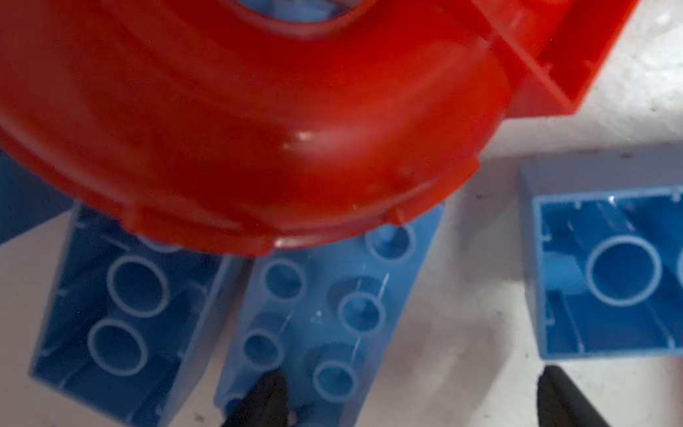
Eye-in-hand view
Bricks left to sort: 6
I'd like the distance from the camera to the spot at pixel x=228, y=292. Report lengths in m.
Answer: 0.110
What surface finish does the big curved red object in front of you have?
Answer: Smooth and glossy
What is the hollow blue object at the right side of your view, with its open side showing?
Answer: A toy building brick
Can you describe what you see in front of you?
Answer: A large, shiny red curved plastic piece fills the upper left of the view, above several blue toy building bricks. The bricks lie on a pale surface, some with their hollow undersides showing and one with its studs showing. Two dark gripper tips poke in at the bottom edge.
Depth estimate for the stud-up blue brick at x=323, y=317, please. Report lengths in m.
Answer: 0.098
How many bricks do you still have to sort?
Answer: 6 bricks
